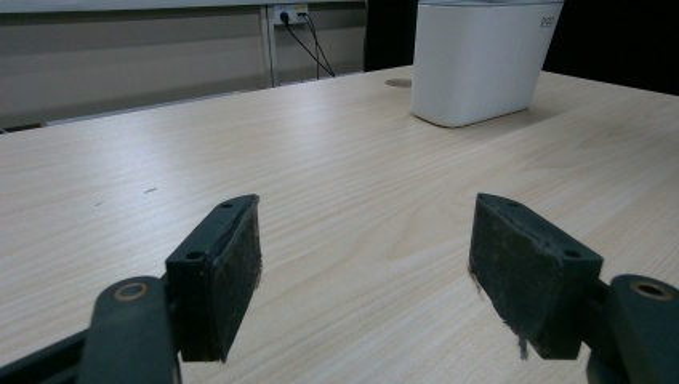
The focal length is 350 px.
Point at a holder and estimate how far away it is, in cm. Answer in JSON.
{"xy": [482, 61], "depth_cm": 31.9}
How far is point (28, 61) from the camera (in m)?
1.118
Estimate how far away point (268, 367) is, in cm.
13.7
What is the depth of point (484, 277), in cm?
9.4
